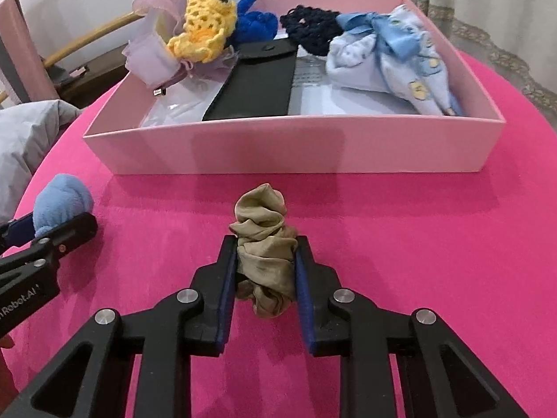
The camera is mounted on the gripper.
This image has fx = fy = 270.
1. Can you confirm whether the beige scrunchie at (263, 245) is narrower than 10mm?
No.
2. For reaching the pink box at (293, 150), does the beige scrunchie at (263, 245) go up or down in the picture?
up
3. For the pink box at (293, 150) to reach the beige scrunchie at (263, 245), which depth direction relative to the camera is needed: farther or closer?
closer
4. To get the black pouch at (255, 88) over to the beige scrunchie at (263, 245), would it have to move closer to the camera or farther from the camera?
closer
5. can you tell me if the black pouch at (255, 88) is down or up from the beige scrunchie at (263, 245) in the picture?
up
